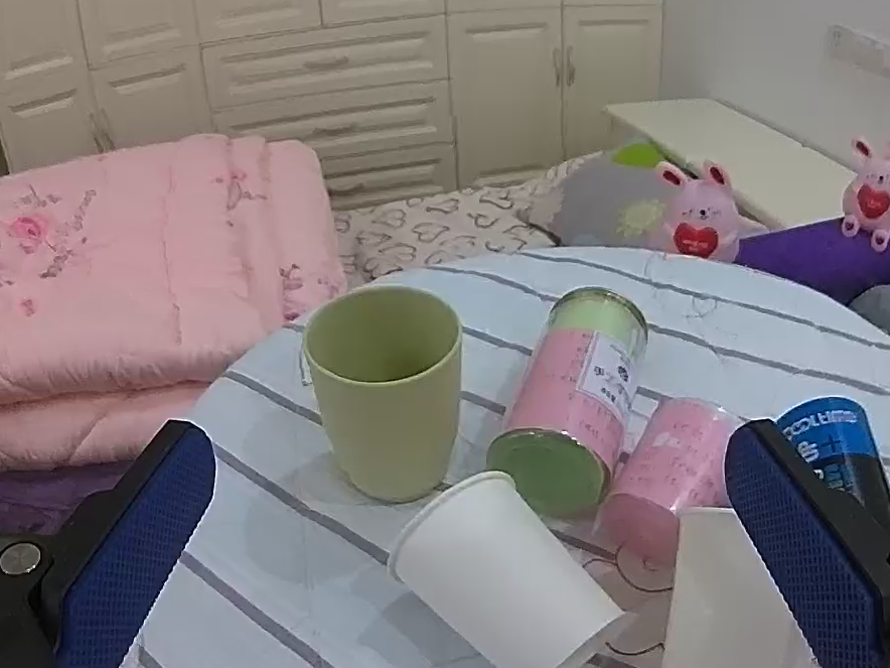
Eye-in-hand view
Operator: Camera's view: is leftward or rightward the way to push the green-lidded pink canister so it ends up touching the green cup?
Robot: leftward
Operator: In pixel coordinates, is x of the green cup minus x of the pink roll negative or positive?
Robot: negative
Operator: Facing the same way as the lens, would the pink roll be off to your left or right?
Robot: right
